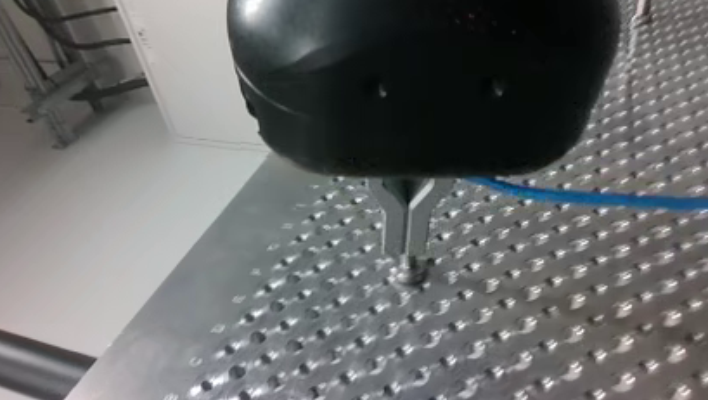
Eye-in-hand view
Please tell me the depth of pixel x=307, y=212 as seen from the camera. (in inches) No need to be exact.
13 in
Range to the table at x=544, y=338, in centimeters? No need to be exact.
24 cm
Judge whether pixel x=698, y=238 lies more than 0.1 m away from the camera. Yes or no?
yes
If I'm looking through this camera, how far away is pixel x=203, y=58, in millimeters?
1538 mm
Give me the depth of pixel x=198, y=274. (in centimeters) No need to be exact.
30 cm
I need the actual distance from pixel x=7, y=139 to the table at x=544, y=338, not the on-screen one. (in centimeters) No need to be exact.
228 cm
